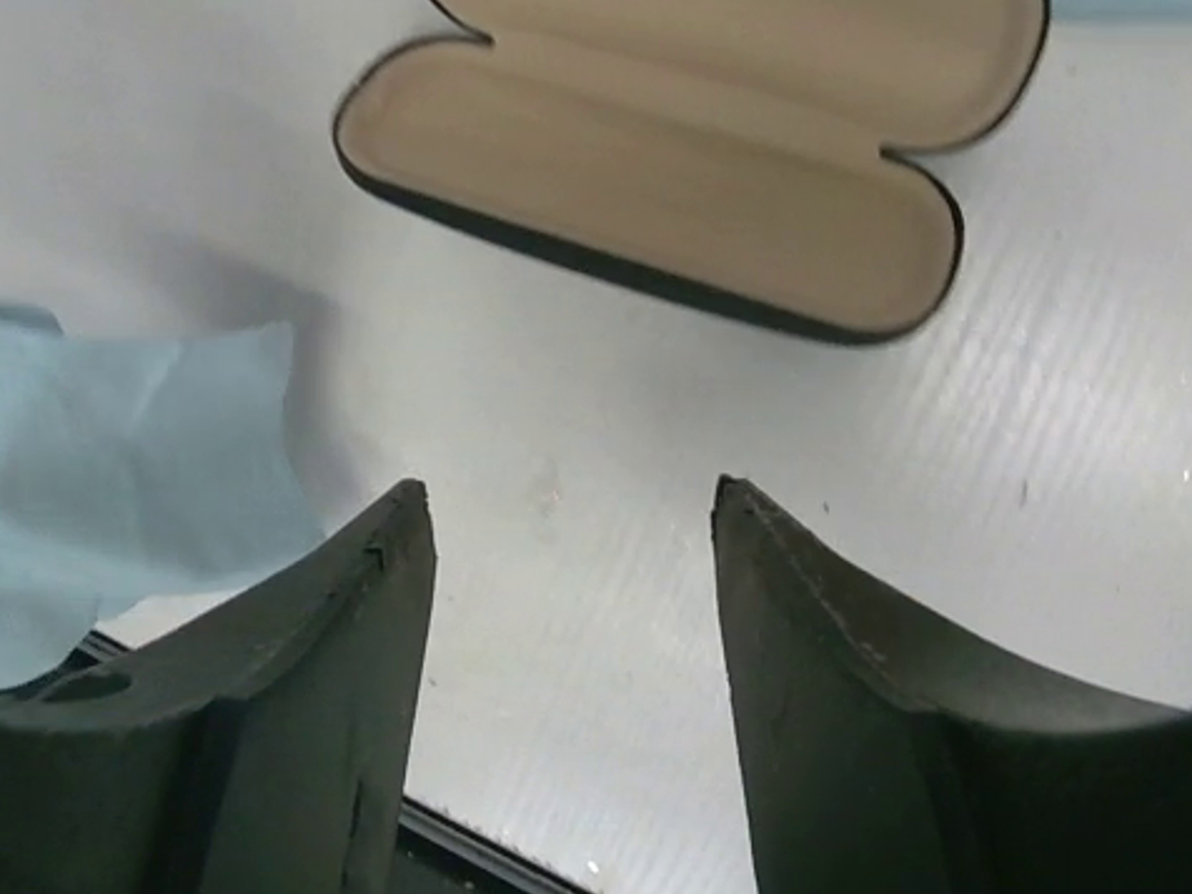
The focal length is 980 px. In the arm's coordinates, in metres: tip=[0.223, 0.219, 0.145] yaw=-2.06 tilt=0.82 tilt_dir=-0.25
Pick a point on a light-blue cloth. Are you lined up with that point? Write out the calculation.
Light-blue cloth: pixel (108, 477)
Going straight down, the gripper lands at: (693, 404)
Error right in the picture ≈ -0.121 m
Error up in the picture ≈ -0.010 m
Picture right, in the arm's axes = (cos(yaw), sin(yaw)) = (cos(-2.06), sin(-2.06)) = (-0.470, -0.883)
Picture up, in the arm's axes = (-sin(yaw), cos(yaw)) = (0.883, -0.470)
Move = error right × picture right + error up × picture up = -0.121 × (-0.470, -0.883) + (-0.010) × (0.883, -0.470) = (0.048, 0.112) m
New position = tip + move = (0.223, 0.219) + (0.048, 0.112) = (0.271, 0.331) m
Distance to move = √(0.048² + 0.112²) = 0.122 m
Lined up (within 0.02 m)? 0.122 ≥ 0.02, so no
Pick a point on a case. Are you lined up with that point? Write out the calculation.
Case: pixel (687, 93)
Going straight down, the gripper lands at: (693, 404)
Error right in the picture ≈ -0.001 m
Error up in the picture ≈ 0.085 m
Picture right, in the arm's axes = (cos(yaw), sin(yaw)) = (cos(-2.06), sin(-2.06)) = (-0.470, -0.883)
Picture up, in the arm's axes = (-sin(yaw), cos(yaw)) = (0.883, -0.470)
Move = error right × picture right + error up × picture up = -0.001 × (-0.470, -0.883) + 0.085 × (0.883, -0.470) = (0.076, -0.039) m
New position = tip + move = (0.223, 0.219) + (0.076, -0.039) = (0.299, 0.180) m
Distance to move = √(0.076² + (-0.039)²) = 0.085 m
Lined up (within 0.02 m)? 0.085 ≥ 0.02, so no
